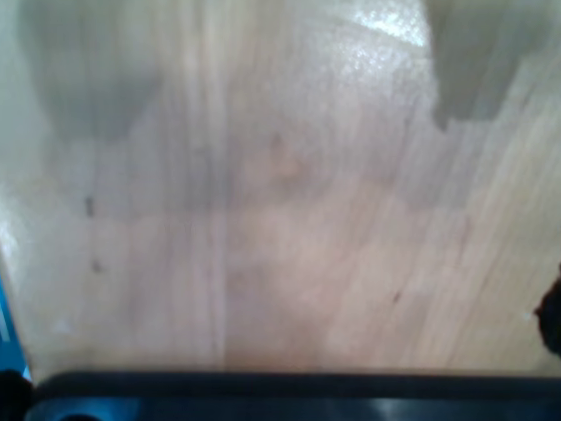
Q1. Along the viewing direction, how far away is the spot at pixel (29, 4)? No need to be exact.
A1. 9 centimeters

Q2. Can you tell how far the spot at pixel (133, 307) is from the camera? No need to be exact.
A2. 12 centimeters

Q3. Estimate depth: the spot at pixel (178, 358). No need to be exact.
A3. 13 centimeters

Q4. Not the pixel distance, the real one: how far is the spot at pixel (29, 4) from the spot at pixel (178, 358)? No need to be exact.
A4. 8 centimeters

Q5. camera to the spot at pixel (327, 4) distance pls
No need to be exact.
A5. 9 centimeters

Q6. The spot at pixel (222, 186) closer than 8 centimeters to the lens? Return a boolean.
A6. false

